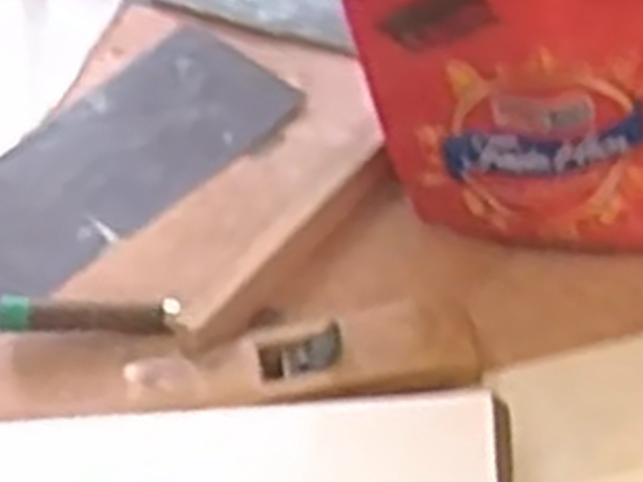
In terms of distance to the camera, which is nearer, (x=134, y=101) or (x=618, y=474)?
(x=618, y=474)

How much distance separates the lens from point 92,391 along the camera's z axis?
104.6 centimetres

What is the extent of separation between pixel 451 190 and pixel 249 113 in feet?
0.733

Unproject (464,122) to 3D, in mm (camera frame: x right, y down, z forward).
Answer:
(95, -79, 1000)

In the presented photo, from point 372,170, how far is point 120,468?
298 mm

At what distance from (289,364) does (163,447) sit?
0.362 ft

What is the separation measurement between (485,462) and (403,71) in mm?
253

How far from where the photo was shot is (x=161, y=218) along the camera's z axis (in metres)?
1.168

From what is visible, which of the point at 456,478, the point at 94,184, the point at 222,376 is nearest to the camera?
the point at 456,478

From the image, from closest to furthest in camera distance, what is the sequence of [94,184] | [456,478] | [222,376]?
[456,478] < [222,376] < [94,184]

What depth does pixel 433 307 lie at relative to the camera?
3.398 ft

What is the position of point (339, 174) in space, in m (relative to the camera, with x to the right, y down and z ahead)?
(0.013, -0.048, 1.092)

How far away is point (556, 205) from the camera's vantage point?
103.8 centimetres

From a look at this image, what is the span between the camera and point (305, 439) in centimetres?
92.8

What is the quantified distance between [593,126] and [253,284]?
0.265 m

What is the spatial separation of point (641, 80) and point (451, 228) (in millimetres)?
191

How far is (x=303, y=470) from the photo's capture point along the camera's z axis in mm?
919

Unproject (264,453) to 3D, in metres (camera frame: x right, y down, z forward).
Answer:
(-0.034, 0.128, 0.927)

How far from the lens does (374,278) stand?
3.698ft

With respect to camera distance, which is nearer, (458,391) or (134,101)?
(458,391)

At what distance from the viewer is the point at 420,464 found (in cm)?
91.7

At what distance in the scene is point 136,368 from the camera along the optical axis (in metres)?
1.048
